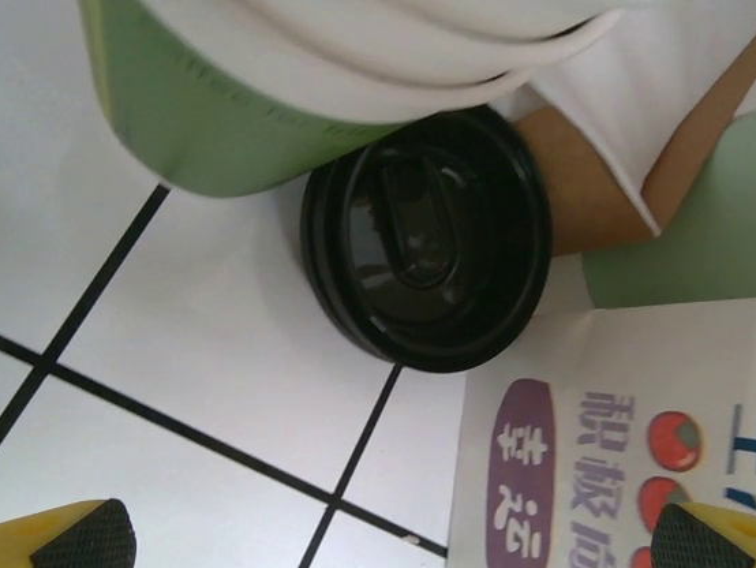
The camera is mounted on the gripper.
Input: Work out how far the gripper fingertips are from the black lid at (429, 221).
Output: About 0.119 m.
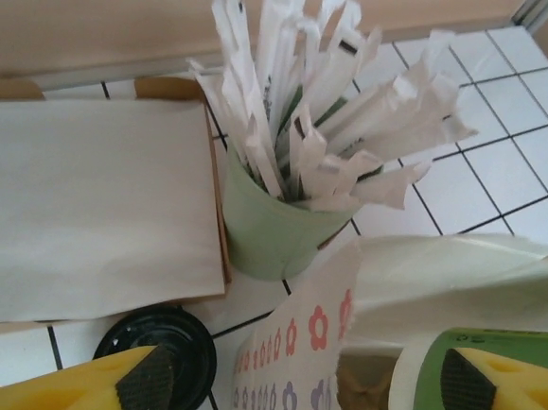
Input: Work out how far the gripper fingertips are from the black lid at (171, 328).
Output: About 0.236 m.
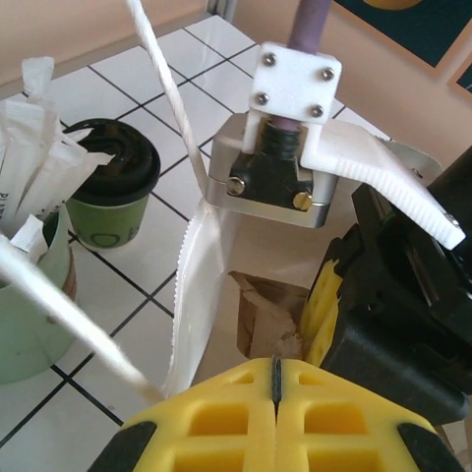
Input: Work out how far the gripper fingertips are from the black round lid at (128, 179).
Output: About 0.263 m.
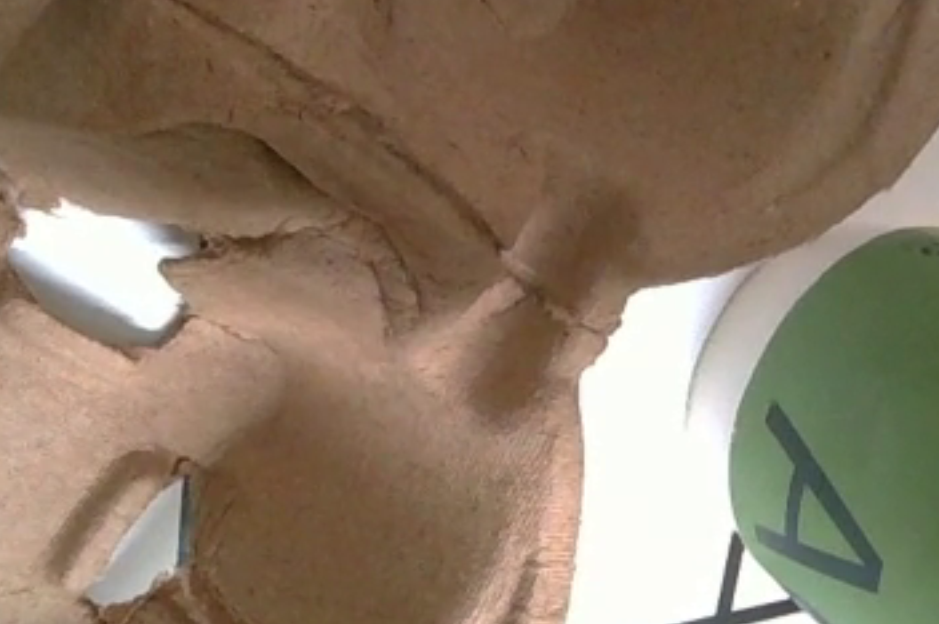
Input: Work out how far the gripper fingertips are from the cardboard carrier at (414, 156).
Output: About 0.039 m.
